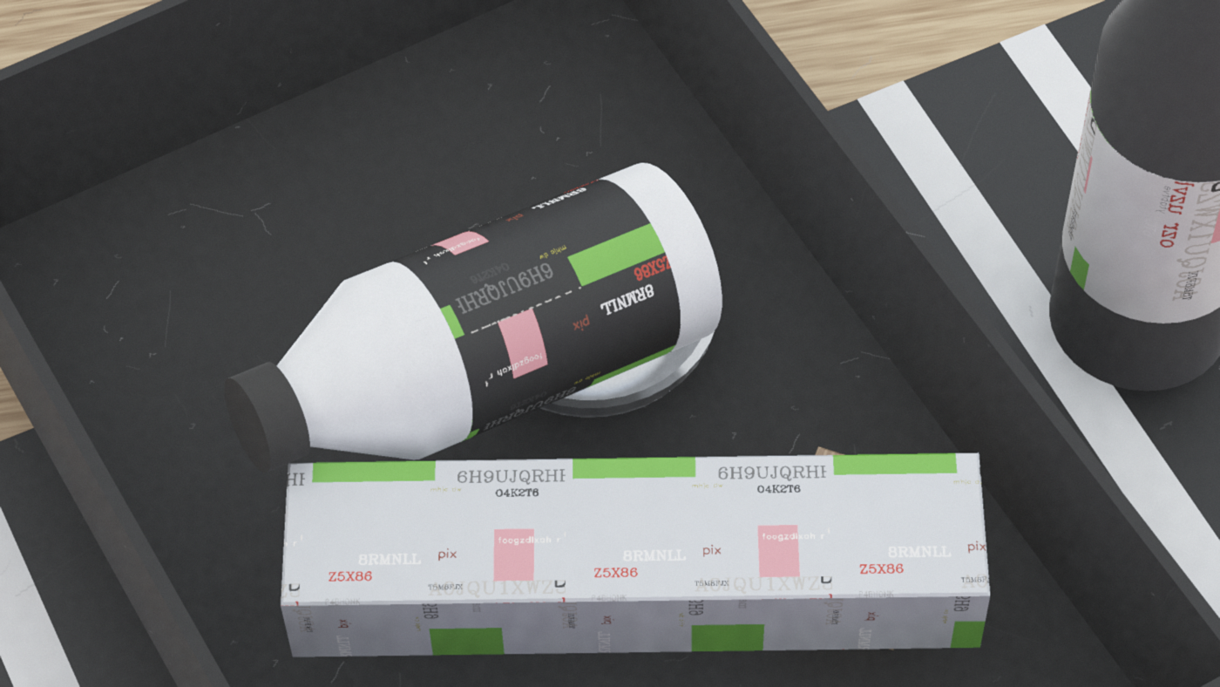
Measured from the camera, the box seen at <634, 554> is 91 centimeters away.
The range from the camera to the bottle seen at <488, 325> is 92 centimeters.
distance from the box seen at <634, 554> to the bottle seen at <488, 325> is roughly 8 centimeters
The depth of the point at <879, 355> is 103 centimeters.
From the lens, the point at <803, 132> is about 102 centimeters away.
